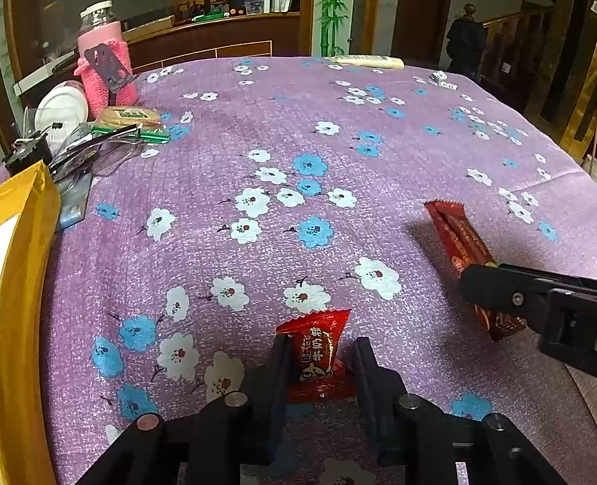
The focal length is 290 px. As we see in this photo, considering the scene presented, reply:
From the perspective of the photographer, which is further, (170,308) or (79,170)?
(79,170)

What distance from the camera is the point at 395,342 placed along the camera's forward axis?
0.124m

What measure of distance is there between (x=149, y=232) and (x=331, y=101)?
255 mm

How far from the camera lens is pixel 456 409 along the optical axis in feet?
0.325

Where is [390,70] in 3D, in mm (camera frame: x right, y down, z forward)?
(158, -315, 444)

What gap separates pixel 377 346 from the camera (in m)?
0.123

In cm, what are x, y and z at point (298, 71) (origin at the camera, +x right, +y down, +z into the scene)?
(-0.4, -26.7, 40.1)

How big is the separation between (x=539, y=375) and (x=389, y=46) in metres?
4.780

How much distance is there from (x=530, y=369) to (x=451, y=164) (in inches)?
7.49

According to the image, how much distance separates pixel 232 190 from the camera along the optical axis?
0.198 meters

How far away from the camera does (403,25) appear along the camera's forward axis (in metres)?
3.218

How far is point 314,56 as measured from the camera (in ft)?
3.553

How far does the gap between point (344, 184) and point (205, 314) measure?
0.131 m

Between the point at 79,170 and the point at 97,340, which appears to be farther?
the point at 79,170

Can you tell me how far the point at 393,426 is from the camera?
6.4 cm

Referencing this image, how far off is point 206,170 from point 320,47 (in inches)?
45.86

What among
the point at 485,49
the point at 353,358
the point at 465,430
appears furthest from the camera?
the point at 485,49

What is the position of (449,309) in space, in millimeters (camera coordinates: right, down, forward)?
(78, 34, 135)

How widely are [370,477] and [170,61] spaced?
115.7 centimetres

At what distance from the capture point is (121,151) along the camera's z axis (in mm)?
243

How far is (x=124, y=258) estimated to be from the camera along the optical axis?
0.514ft

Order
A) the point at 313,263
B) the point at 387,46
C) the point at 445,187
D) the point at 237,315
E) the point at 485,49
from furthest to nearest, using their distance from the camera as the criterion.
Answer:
the point at 387,46
the point at 485,49
the point at 445,187
the point at 313,263
the point at 237,315

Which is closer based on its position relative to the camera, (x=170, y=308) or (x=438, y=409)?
(x=438, y=409)
